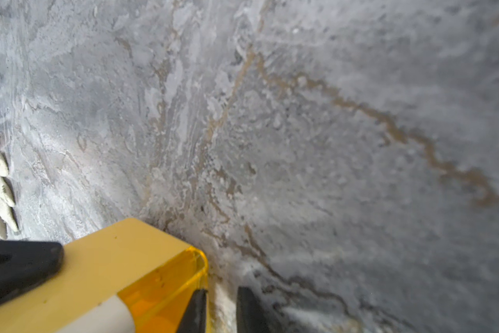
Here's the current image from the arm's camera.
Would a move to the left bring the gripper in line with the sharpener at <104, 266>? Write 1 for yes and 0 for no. 1
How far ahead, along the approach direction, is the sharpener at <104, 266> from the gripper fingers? roughly 0.01 m
